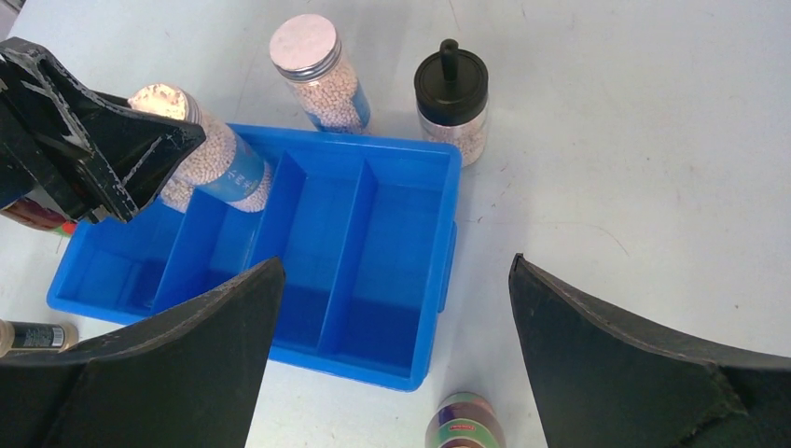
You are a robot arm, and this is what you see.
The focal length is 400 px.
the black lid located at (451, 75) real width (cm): 6.4
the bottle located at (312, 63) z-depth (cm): 30.7
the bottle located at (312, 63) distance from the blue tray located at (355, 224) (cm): 14.4
